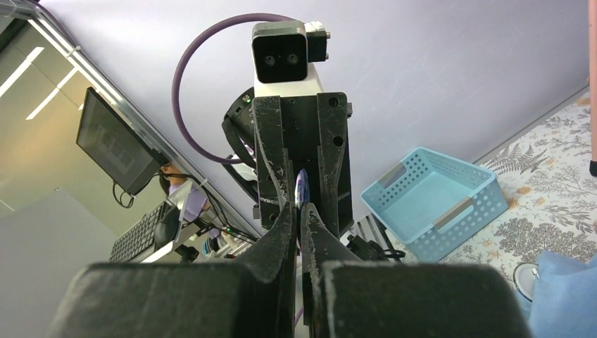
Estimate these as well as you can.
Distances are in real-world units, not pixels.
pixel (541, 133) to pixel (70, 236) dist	279.2 cm.
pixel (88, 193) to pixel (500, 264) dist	289.1 cm.
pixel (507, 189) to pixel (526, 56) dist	36.7 cm.
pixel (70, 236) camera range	223.3 cm.
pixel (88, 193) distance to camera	249.2 cm.
